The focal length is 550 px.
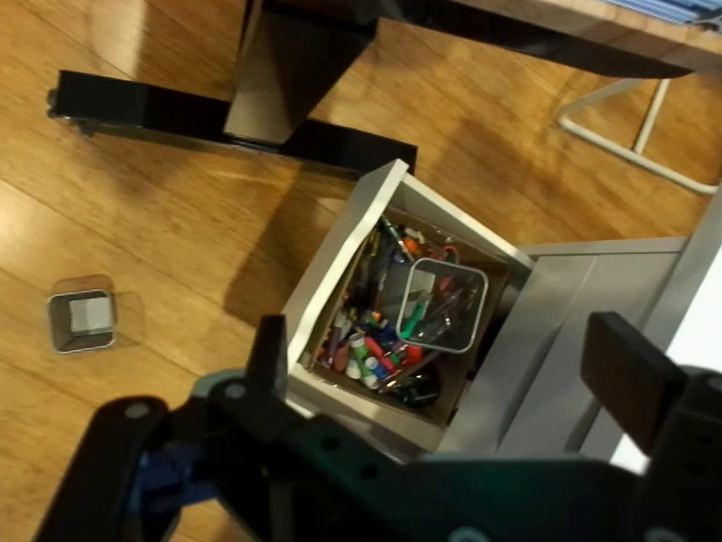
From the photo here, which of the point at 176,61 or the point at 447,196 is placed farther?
the point at 447,196

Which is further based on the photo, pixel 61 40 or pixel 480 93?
pixel 480 93

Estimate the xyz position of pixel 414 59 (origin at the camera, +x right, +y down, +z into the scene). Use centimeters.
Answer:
(11.6, -46.1, 121.7)

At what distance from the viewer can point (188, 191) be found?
3.438ft

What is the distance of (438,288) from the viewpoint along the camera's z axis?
2.463 feet

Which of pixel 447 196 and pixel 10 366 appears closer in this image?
pixel 10 366

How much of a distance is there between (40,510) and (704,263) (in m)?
1.090

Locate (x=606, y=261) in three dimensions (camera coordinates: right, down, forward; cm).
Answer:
(26.6, -1.0, 61.5)

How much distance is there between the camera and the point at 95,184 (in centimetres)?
99.8

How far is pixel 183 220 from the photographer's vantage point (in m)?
1.046

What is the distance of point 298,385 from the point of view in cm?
68.9

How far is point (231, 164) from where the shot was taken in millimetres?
1072

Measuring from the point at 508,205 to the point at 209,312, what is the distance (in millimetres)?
715

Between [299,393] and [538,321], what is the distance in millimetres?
302

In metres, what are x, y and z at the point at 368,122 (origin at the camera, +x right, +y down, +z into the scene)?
(0.014, -0.319, 1.190)

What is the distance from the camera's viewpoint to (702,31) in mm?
392

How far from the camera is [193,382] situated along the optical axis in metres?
1.048

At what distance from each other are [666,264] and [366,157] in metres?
0.653

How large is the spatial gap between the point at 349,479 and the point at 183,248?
102.4 cm

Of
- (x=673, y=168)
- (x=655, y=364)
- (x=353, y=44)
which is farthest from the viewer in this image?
(x=673, y=168)

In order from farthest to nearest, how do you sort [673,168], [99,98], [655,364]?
1. [673,168]
2. [99,98]
3. [655,364]

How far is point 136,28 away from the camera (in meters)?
1.015

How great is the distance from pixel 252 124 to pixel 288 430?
0.772 metres
